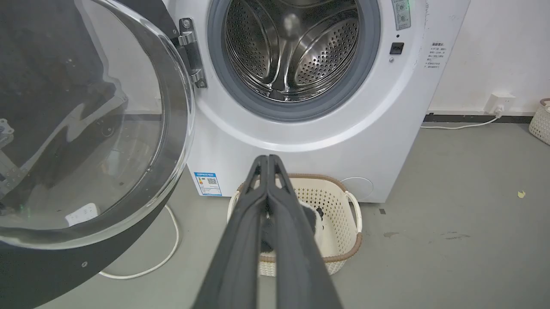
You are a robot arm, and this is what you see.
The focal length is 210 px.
Input: If you measured straight from the point at (172, 277) to the point at (448, 274) with a ruler, what would you get?
Output: 71.4 cm.
Input: If you measured straight from the point at (319, 199) to the point at (392, 194) with a ruler, what would you get?
Output: 29.1 cm.
Input: If you measured straight from the point at (332, 102) to the point at (438, 245) with a ruler, what would you get?
Output: 51.0 cm.
Input: What distance is the point at (172, 277) from the camera at?
Output: 54.3 cm.
Input: I want the one farther from the camera, the point at (392, 194) or the point at (438, 245).
Output: The point at (392, 194).
